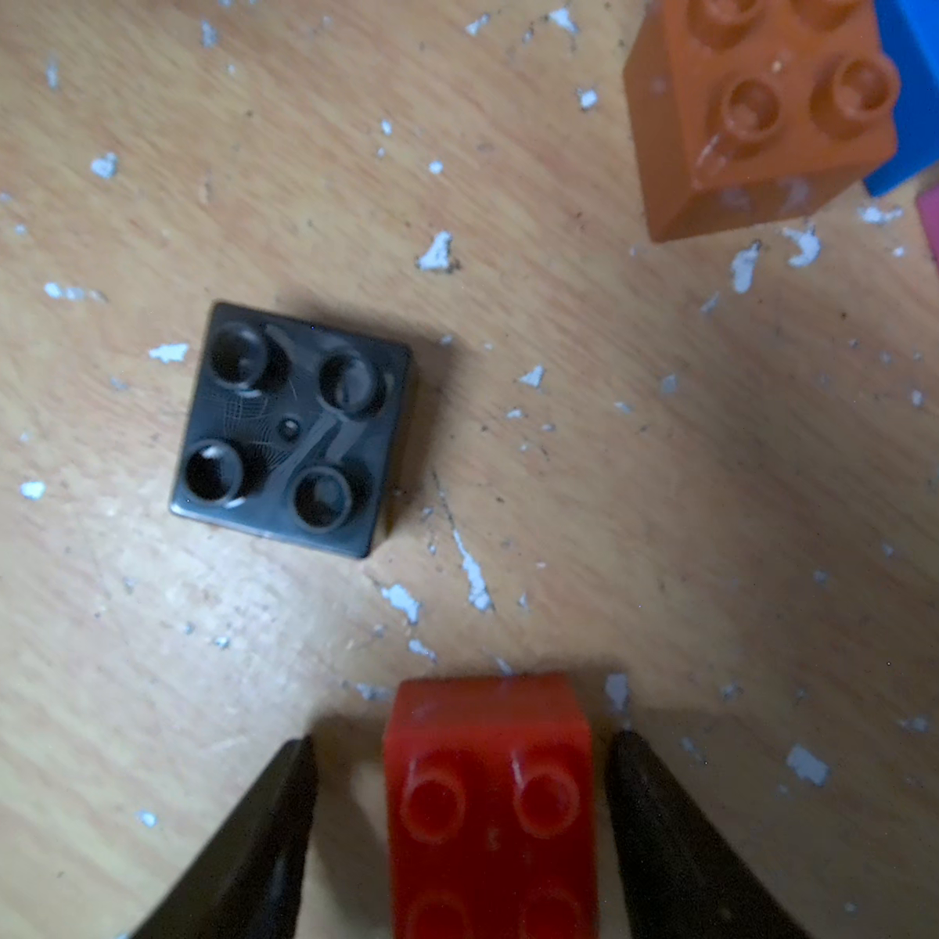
Lining up with the black square brick located at [293, 429] — what's the left/right and up/down move for the gripper?
A: right by 0.9 inches; up by 2.2 inches
B: left by 0.9 inches; up by 2.2 inches
C: right by 0.9 inches; down by 2.2 inches
D: left by 0.9 inches; down by 2.2 inches
-> B: left by 0.9 inches; up by 2.2 inches
In which direction and by how much should the end effector translate sideways to align with the small red brick located at [487, 814]?
-> Right by 0.2 inches
Forward distance along the gripper's pointing direction, fingertips to the black square brick located at [293, 429]?
A: 1.8 inches
B: 0.9 inches
C: 3.6 inches
D: 0.4 inches
-> D: 0.4 inches
